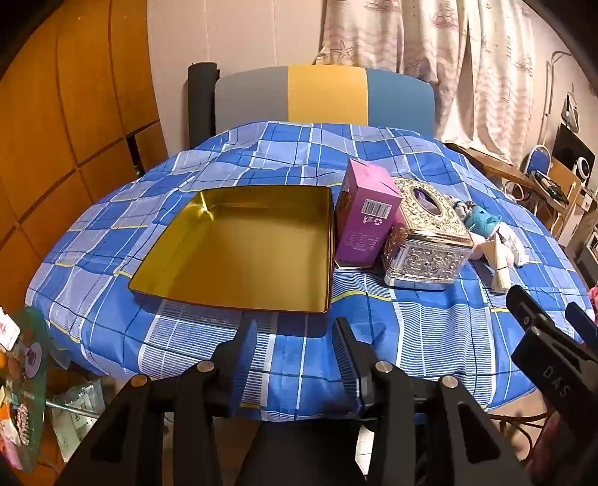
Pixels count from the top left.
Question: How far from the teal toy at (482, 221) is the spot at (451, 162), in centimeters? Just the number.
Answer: 39.8

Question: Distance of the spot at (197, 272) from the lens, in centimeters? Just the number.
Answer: 34.8

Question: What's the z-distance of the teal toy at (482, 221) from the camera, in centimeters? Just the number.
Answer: 34.4

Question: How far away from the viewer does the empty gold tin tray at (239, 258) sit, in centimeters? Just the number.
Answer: 36.5

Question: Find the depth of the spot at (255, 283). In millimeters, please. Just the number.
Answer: 326

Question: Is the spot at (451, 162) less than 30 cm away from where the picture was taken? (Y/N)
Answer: N

